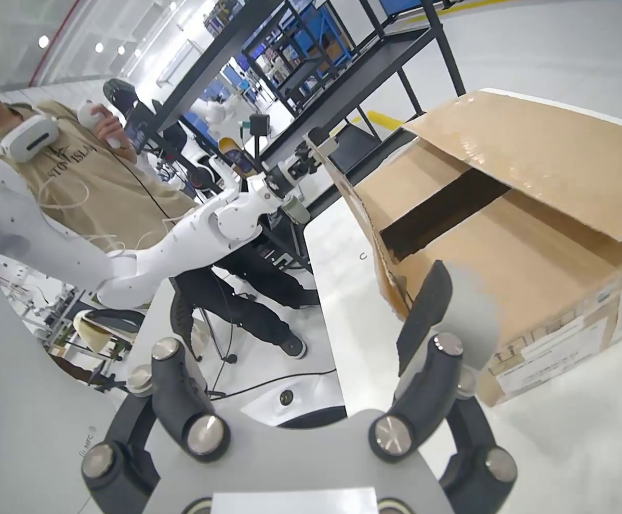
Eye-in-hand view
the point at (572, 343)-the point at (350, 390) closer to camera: The point at (572, 343).
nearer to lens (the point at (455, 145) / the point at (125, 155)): The point at (455, 145).
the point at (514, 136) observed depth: 9.5 inches.
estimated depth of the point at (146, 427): 3.0 inches.
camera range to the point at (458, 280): 3.3 inches.
